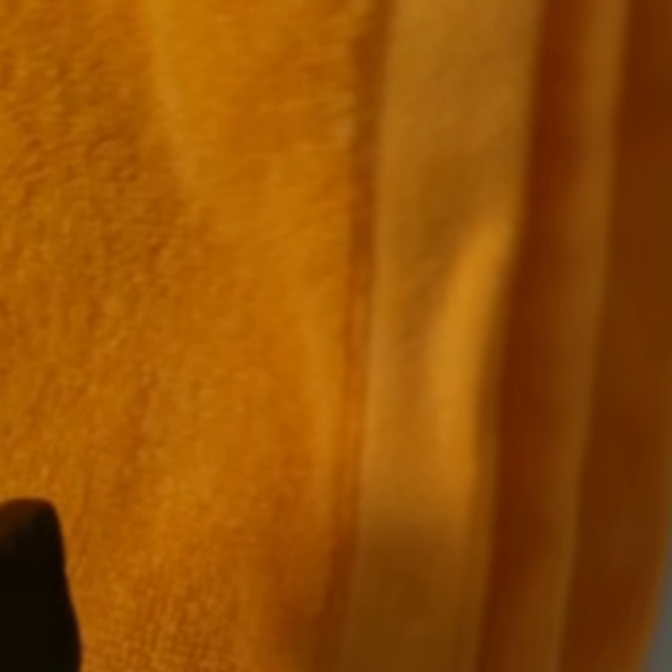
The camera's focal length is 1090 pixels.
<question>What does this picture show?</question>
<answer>A close-up of orange-yellow fabric with folds or bands running down the right side, and a dark gripper tip at the lower left.</answer>
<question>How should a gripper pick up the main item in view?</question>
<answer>Pinch a fold gently</answer>
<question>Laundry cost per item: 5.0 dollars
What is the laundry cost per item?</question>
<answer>5.0 dollars</answer>
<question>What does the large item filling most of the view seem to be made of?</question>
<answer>Soft woven fabric</answer>
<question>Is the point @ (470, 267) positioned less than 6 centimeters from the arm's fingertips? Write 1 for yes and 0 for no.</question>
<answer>1</answer>
